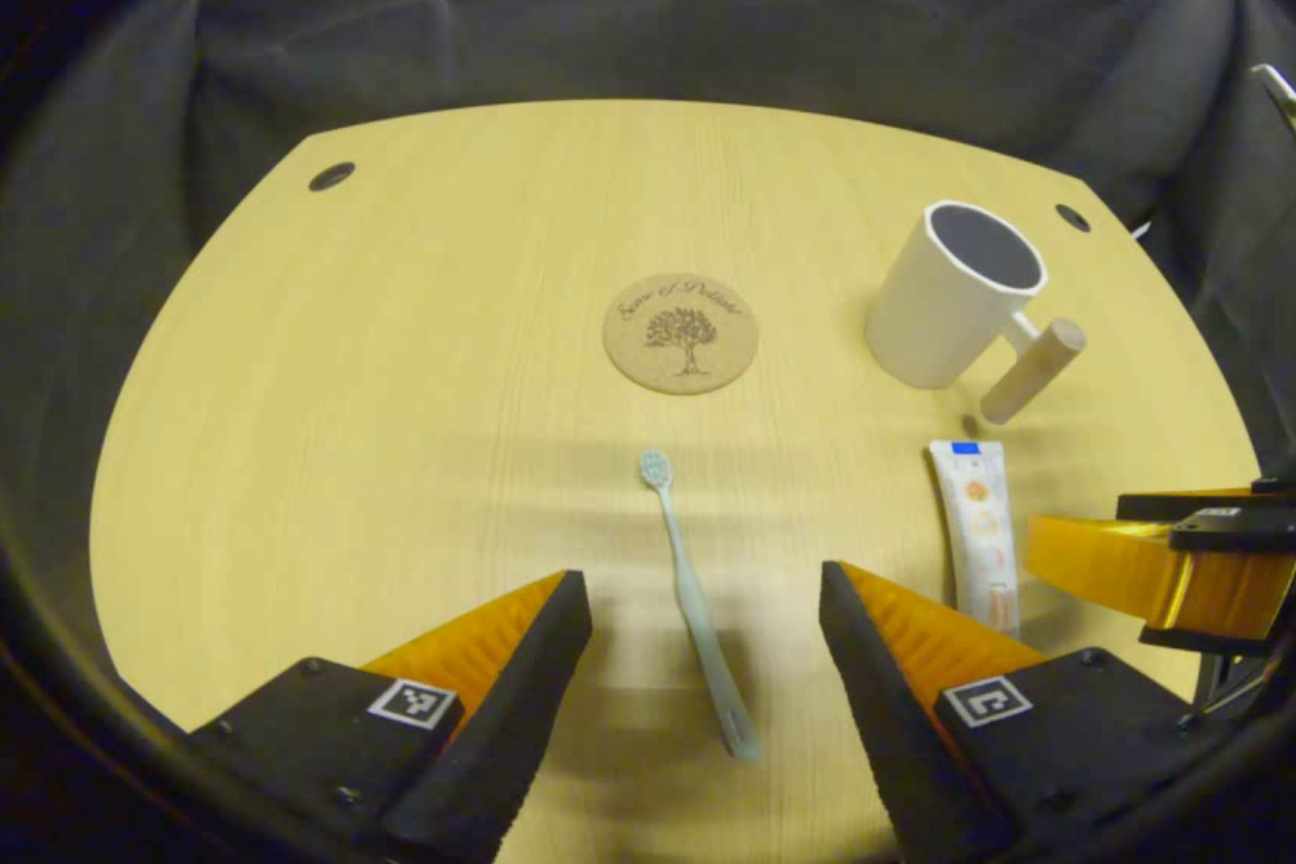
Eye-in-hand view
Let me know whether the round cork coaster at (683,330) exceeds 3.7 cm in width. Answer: yep
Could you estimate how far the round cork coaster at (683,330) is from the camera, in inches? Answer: approx. 11.5 in
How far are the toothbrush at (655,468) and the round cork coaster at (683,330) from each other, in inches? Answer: approx. 3.9 in
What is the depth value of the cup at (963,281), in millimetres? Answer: approx. 214 mm
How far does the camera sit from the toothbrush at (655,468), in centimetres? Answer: approx. 23.8 cm
